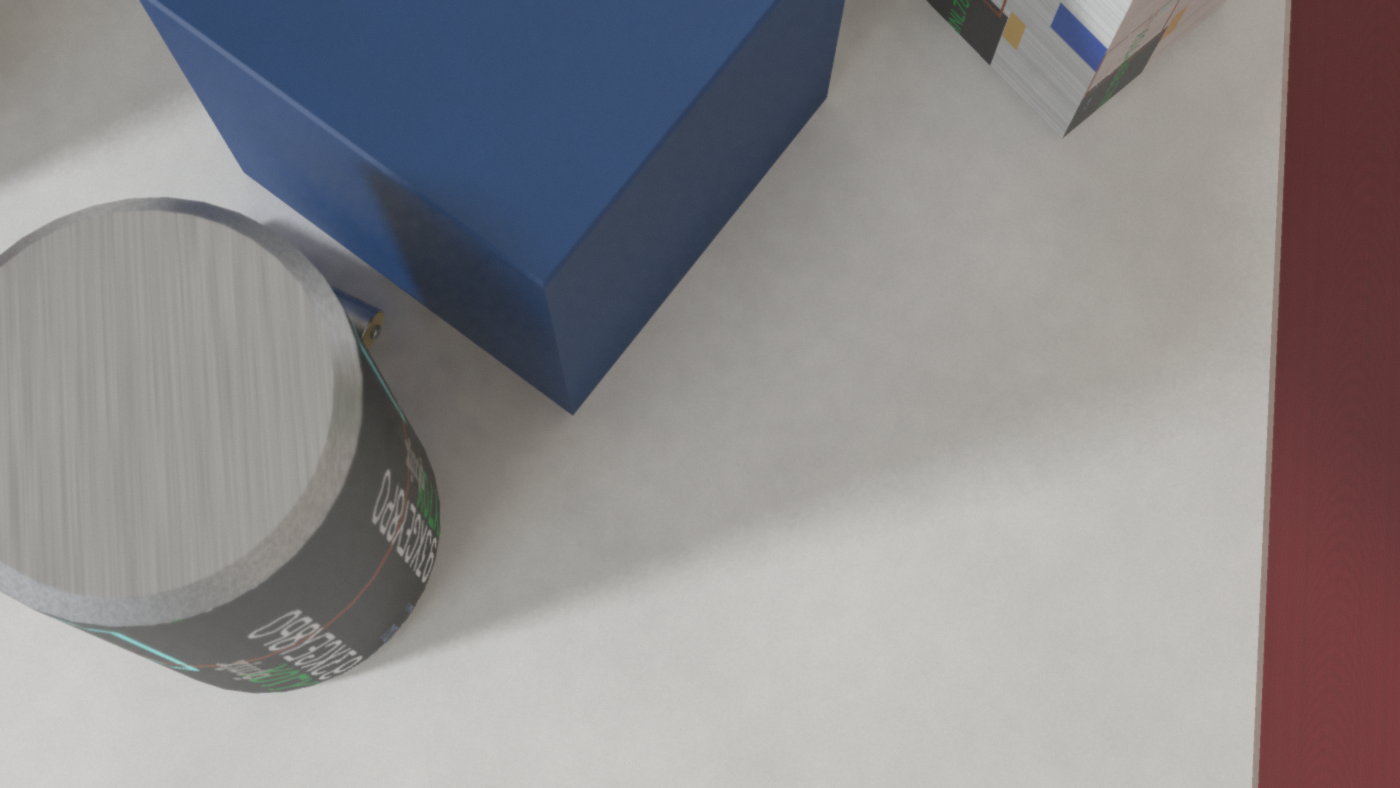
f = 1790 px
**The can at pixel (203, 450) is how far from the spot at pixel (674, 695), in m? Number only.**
0.137

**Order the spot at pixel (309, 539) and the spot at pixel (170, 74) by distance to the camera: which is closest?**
spot at pixel (309, 539)

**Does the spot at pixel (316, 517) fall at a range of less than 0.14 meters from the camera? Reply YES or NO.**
NO

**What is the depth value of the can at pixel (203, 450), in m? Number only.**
0.291

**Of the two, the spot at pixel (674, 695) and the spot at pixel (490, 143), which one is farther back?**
spot at pixel (674, 695)

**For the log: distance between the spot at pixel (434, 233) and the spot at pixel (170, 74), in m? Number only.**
0.125

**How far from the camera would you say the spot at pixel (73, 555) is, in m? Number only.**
0.287

